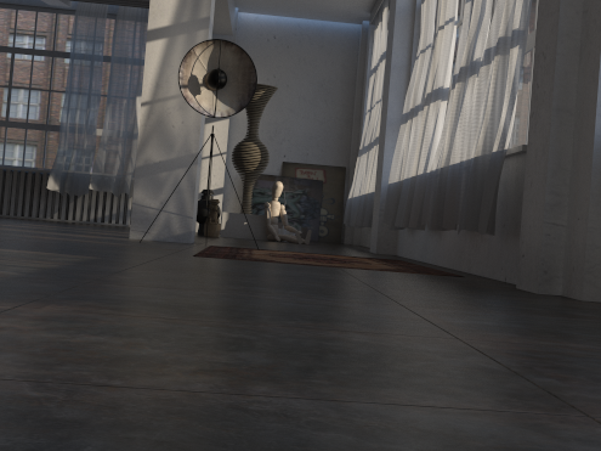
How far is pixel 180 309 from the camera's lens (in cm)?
299

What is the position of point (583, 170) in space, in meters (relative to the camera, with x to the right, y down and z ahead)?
(1.43, -0.28, 5.34)

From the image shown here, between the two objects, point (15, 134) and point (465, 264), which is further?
point (15, 134)

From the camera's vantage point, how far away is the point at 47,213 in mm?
18960

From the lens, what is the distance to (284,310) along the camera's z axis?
10.5ft

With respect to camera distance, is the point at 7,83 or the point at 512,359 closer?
the point at 512,359

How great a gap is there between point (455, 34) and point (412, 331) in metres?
7.52

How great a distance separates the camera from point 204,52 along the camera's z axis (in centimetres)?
1003

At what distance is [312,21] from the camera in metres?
19.5

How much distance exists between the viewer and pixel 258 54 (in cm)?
1943

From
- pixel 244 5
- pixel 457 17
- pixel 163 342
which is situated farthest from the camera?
pixel 244 5

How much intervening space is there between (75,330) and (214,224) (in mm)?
13097

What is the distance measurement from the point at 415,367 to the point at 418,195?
25.1ft

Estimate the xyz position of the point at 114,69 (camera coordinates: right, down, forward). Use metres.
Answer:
(-3.24, -2.73, 19.07)

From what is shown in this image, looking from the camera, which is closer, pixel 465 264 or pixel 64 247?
pixel 64 247

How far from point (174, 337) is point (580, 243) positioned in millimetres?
3430

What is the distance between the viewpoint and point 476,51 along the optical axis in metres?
8.07

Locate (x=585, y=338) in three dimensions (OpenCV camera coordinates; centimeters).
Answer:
(81, 32, 302)

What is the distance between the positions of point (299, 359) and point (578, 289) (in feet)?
11.4

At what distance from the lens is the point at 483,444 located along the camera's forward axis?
4.40ft

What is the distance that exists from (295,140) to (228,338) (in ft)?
56.4

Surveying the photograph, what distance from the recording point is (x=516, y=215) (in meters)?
6.71

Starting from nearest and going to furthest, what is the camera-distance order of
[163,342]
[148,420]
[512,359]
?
[148,420], [163,342], [512,359]
